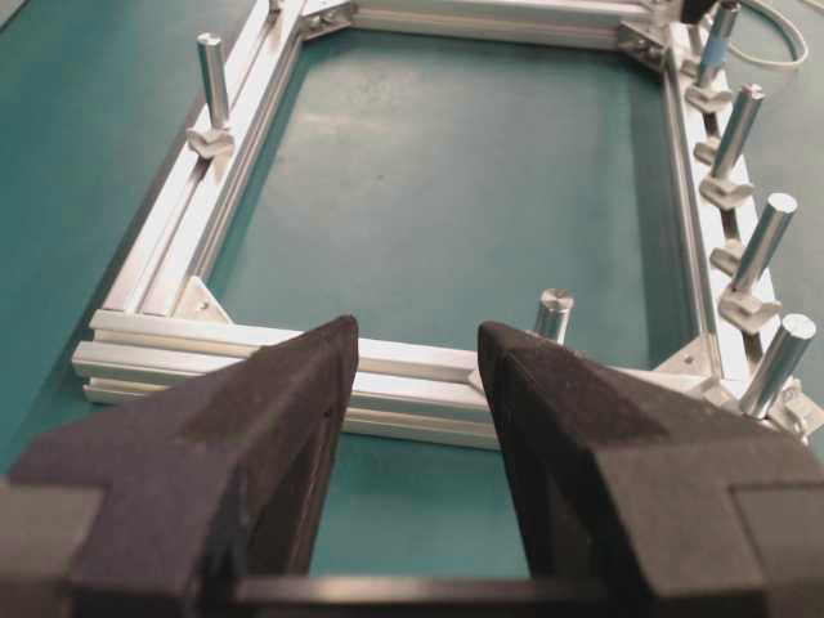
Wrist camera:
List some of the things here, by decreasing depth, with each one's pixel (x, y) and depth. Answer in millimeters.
1. silver metal rod: [715, 52], 465 mm
2. silver metal rod: [210, 46], 414 mm
3. silver metal rod: [748, 101], 390 mm
4. aluminum profile frame: [157, 326], 356 mm
5. silver metal rod: [773, 223], 340 mm
6. silver metal rod: [555, 305], 310 mm
7. silver metal rod: [795, 334], 287 mm

